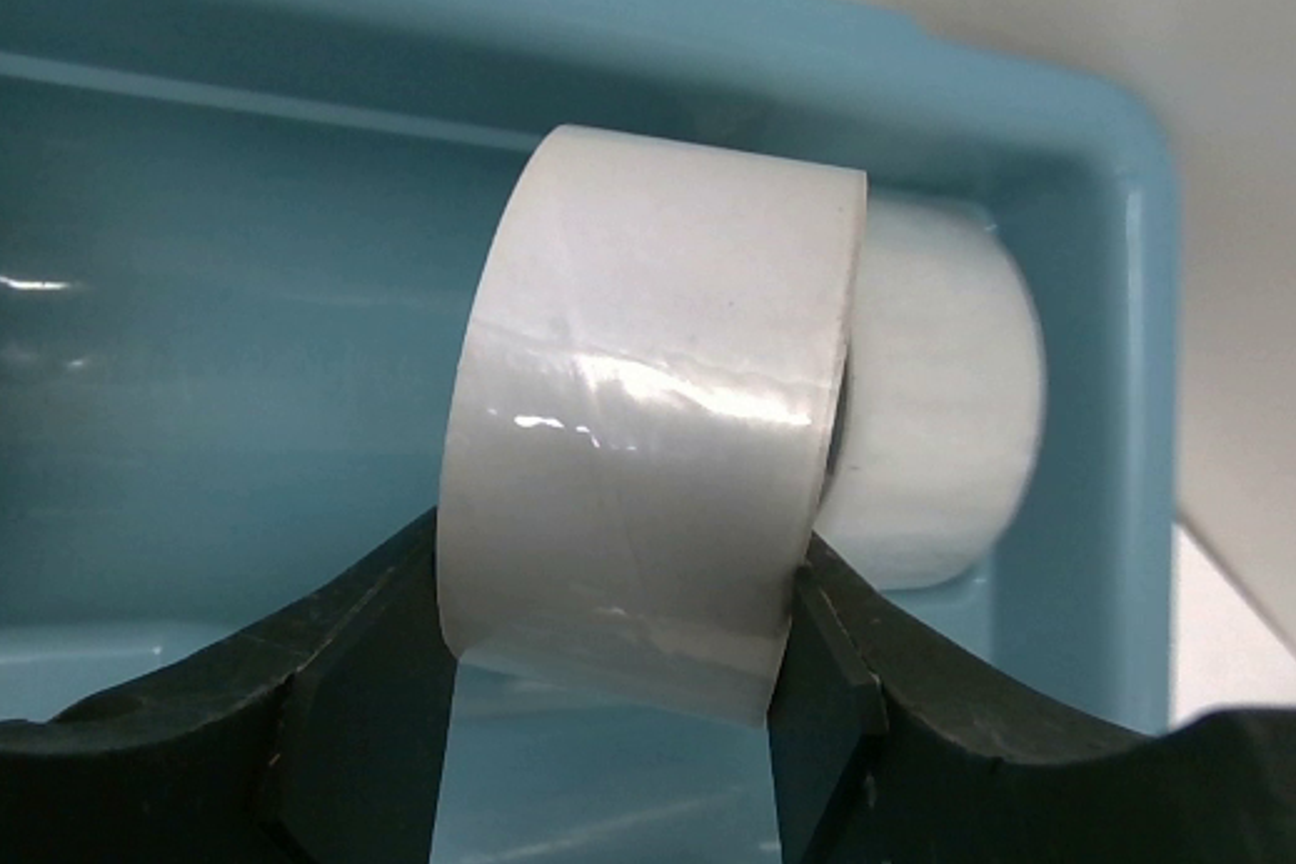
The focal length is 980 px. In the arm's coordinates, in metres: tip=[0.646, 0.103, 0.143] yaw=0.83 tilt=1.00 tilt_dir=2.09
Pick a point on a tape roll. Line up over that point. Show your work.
Tape roll: pixel (645, 383)
Spot straight below the gripper: (610, 533)
Offset right in the picture ≈ -0.009 m (as if seen from straight overhead; perspective puts the point's pixel right of the landing spot)
Offset up in the picture ≈ 0.020 m
Picture right, in the arm's axes = (cos(yaw), sin(yaw)) = (cos(0.83), sin(0.83)) = (0.675, 0.738)
Picture up, in the arm's axes = (-sin(yaw), cos(yaw)) = (-0.738, 0.675)
Move = offset right × picture right + offset up × picture up = -0.009 × (0.675, 0.738) + 0.020 × (-0.738, 0.675) = (-0.021, 0.007) m
Target = tip + move = (0.646, 0.103) + (-0.021, 0.007) = (0.625, 0.110) m
Distance to move = √((-0.021)² + 0.007²) = 0.022 m
Already lined up (within 0.02 m)? 0.022 ≥ 0.02, so no
